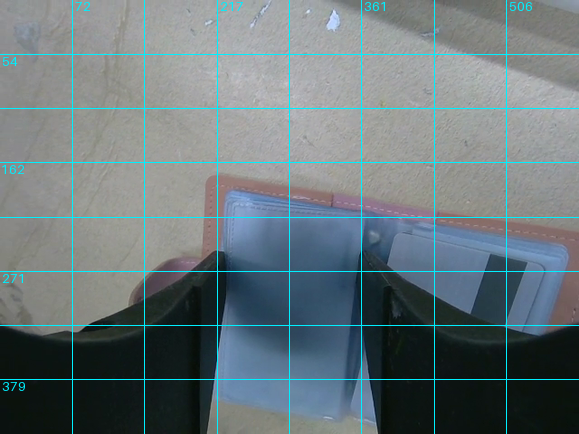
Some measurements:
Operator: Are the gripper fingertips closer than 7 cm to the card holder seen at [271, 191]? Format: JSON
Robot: {"value": true}
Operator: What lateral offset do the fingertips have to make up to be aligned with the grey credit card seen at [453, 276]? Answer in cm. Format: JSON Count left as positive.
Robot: {"left_cm": -6.3}
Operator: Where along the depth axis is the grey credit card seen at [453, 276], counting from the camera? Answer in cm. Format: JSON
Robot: {"value_cm": 13.8}
